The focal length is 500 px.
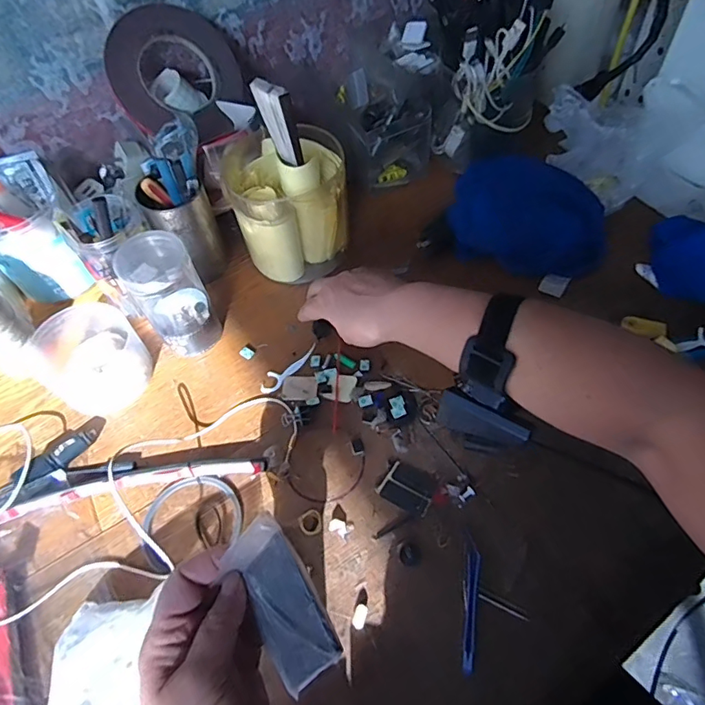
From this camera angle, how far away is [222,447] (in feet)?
1.537

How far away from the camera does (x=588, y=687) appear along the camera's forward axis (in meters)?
0.336

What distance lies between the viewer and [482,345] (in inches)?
13.23

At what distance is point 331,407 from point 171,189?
0.907 feet

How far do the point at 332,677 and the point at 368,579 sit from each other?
0.071 meters

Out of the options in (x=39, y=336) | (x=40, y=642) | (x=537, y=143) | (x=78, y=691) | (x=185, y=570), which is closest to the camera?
(x=185, y=570)

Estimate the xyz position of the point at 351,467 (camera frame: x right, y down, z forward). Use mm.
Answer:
(-1, 105, 452)

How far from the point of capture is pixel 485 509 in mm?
420

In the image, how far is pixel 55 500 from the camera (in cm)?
44.2

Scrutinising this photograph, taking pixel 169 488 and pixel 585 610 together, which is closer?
pixel 585 610

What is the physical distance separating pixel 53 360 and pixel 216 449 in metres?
0.208

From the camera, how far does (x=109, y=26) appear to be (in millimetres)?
513

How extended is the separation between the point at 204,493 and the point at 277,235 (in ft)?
0.879

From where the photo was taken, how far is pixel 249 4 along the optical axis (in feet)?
1.900

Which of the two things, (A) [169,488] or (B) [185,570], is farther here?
(A) [169,488]

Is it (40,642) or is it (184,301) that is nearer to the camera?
(40,642)

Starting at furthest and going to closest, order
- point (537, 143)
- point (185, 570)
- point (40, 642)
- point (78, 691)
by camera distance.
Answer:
point (537, 143), point (40, 642), point (78, 691), point (185, 570)

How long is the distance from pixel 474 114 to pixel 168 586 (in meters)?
0.560

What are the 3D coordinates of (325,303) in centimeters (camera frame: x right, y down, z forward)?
(-2.4, -4.4, 43.8)

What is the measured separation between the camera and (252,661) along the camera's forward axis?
28.4cm

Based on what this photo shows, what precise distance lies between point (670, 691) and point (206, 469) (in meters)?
0.998

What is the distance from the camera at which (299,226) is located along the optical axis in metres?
0.538

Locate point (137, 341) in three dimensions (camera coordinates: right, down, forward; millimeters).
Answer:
(-222, -11, 513)
